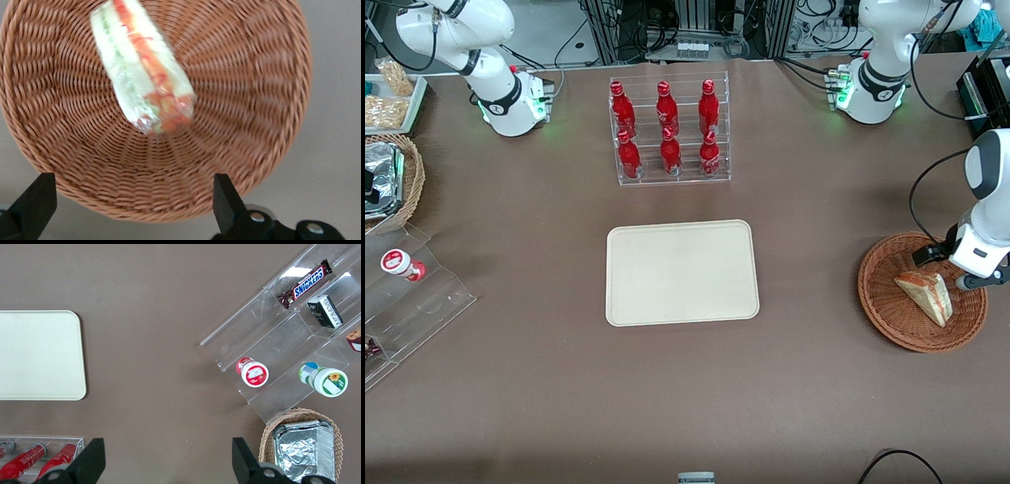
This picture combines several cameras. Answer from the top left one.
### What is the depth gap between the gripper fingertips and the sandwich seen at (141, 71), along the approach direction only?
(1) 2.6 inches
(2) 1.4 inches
1

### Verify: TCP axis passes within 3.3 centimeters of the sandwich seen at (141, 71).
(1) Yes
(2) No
2

